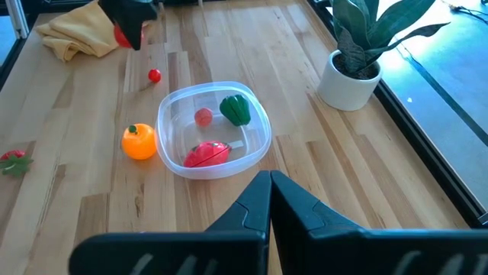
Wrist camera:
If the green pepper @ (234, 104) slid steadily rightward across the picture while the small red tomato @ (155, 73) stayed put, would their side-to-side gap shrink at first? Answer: no
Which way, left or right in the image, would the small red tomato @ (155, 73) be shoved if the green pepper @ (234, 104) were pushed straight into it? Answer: left
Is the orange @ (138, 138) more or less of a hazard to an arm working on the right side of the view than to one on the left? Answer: less
